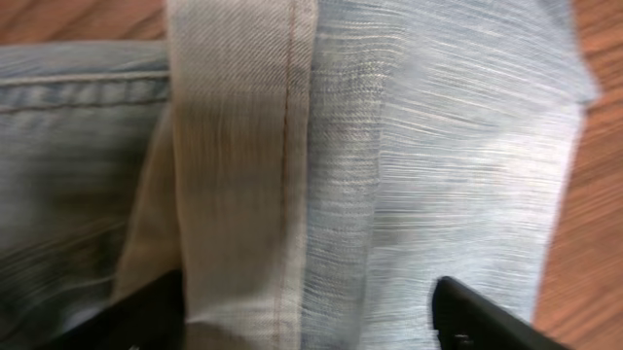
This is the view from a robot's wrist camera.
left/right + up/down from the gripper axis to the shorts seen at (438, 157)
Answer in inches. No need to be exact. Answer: 2 inches right, 1 inch up
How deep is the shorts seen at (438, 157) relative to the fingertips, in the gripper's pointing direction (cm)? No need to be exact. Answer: 3 centimeters
